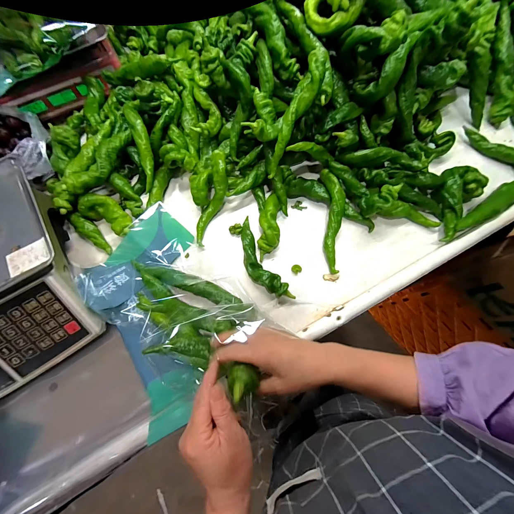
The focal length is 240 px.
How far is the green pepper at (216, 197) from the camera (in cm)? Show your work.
Edge pixels: (220, 150), (201, 245)
True size ≈ 19.0 cm
Size in pixels = √((220 − 201)² + (245 − 150)²) = 97 px
Distance from the camera = focal length × true size ÷ size in pixels = 240 × 19.0 ÷ 97 = 47.0 cm
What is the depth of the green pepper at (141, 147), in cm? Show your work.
Edge pixels: (127, 102), (152, 186)
True size ≈ 17.2 cm
Size in pixels = √((152 − 127)² + (186 − 102)²) = 88 px
Distance from the camera = focal length × true size ÷ size in pixels = 240 × 17.2 ÷ 88 = 46.9 cm
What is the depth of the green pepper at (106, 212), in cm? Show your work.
Edge pixels: (79, 197), (131, 226)
True size ≈ 11.3 cm
Size in pixels = √((131 − 79)² + (226 − 197)²) = 60 px
Distance from the camera = focal length × true size ÷ size in pixels = 240 × 11.3 ÷ 60 = 45.2 cm
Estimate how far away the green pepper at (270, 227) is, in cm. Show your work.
Edge pixels: (271, 192), (267, 254)
True size ≈ 11.7 cm
Size in pixels = √((271 − 267)² + (254 − 192)²) = 62 px
Distance from the camera = focal length × true size ÷ size in pixels = 240 × 11.7 ÷ 62 = 45.3 cm
